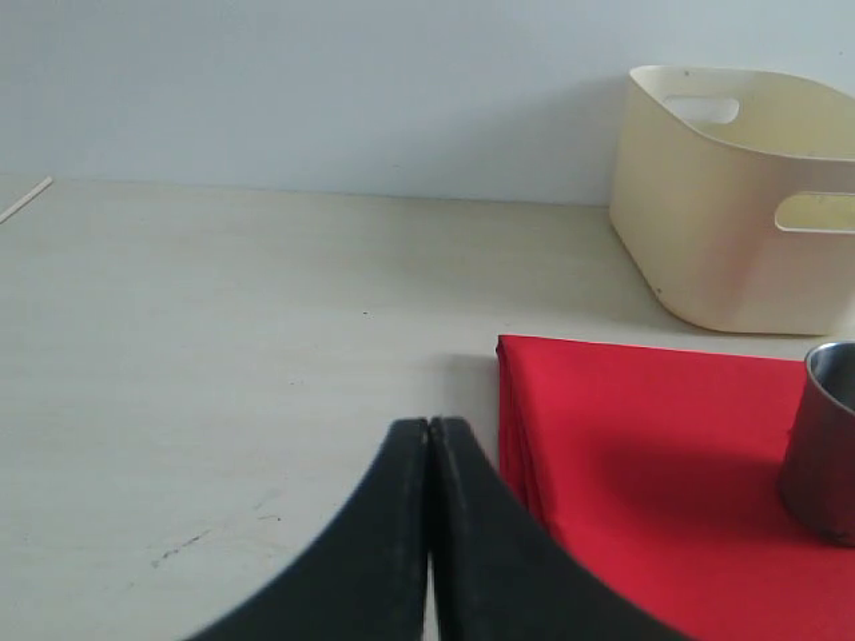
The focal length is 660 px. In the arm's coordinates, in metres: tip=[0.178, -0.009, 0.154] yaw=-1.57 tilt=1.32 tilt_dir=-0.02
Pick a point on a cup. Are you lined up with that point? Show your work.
Cup: pixel (822, 442)
Spot straight below the gripper: below the picture
Error right in the picture ≈ 0.187 m
Error up in the picture ≈ 0.128 m
Picture right, in the arm's axes = (cos(yaw), sin(yaw)) = (cos(-1.57), sin(-1.57)) = (0.001, -1.000)
Picture up, in the arm's axes = (-sin(yaw), cos(yaw)) = (1.000, 0.001)
Move = error right × picture right + error up × picture up = 0.187 × (0.001, -1.000) + 0.128 × (1.000, 0.001) = (0.128, -0.187) m
New position = tip + move = (0.178, -0.009) + (0.128, -0.187) = (0.306, -0.196) m
Length of the move = √(0.128² + (-0.187)²) = 0.227 m
Lined up (within 0.02 m)? 0.227 ≥ 0.02, so no
